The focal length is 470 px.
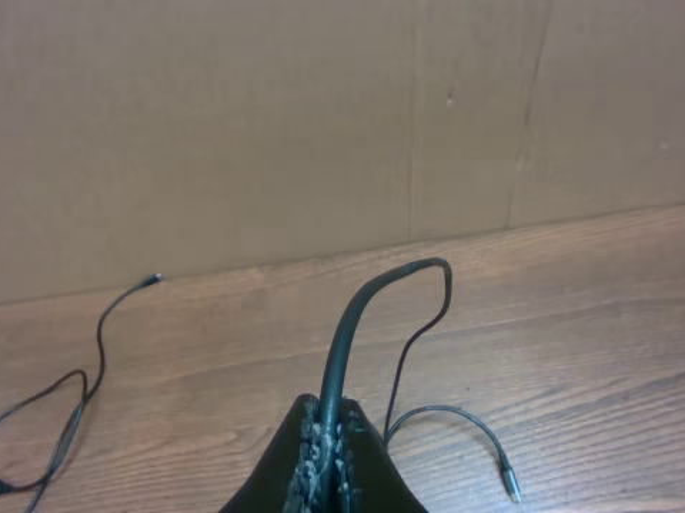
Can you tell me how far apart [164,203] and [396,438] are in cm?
41.0

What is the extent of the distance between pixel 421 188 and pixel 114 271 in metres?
0.46

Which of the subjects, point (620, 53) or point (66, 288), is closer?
point (620, 53)

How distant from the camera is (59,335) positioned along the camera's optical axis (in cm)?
64.8

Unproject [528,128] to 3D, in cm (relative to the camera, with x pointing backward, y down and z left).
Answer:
(-58.2, -16.0, -23.3)

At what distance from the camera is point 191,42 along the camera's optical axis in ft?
1.54

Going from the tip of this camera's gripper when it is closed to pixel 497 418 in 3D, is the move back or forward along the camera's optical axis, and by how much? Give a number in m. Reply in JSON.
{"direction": "forward", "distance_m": 0.409}

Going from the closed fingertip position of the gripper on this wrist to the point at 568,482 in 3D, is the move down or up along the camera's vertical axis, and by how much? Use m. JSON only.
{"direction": "down", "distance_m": 0.187}

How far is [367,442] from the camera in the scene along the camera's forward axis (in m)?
0.07

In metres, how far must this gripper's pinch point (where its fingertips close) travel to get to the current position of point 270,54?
0.47

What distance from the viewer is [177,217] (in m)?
0.62

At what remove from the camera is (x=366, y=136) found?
22.32 inches

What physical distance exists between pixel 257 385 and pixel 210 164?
0.28 metres

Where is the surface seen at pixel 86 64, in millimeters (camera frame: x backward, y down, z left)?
(-475, -200, 267)

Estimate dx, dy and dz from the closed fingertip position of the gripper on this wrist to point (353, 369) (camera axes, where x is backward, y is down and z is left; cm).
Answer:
(-46.8, 10.4, -1.6)

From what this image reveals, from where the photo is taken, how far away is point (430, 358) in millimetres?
562

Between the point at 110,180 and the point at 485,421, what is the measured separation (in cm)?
52.9

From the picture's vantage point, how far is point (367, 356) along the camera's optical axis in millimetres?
572

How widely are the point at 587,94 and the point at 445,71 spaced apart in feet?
0.60

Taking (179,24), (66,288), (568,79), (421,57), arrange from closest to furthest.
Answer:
(179,24) → (421,57) → (568,79) → (66,288)

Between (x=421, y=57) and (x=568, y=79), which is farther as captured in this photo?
(x=568, y=79)

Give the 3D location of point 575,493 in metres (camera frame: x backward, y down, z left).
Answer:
(-0.445, 0.229, -0.225)

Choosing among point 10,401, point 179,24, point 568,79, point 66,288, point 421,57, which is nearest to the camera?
point 179,24

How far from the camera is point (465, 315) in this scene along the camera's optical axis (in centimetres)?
59.9

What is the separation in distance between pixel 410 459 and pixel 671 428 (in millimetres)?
270

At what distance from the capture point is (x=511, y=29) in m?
0.49
